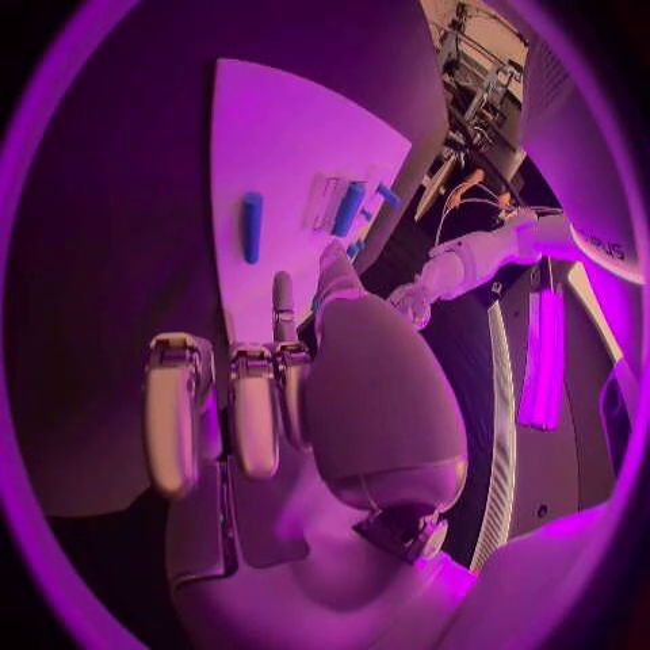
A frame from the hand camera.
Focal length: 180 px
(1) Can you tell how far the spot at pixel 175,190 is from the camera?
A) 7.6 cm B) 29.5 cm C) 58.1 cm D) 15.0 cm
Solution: A
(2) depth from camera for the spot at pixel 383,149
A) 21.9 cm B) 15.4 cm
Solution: A
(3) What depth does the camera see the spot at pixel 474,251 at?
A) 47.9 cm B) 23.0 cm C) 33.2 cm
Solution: C
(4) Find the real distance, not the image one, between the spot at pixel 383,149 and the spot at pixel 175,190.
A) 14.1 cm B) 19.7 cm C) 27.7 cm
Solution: C
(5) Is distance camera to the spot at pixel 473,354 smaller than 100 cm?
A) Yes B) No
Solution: B
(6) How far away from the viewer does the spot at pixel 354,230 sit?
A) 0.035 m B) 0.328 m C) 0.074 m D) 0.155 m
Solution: B
